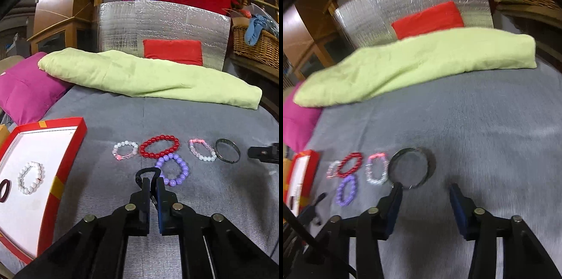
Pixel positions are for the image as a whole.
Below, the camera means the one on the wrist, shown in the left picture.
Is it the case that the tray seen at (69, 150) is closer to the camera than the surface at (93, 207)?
no

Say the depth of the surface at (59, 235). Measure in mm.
112

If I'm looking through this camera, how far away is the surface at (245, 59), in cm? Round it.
53

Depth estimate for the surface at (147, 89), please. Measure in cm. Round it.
39

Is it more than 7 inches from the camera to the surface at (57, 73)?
yes

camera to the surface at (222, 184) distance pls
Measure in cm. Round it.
16

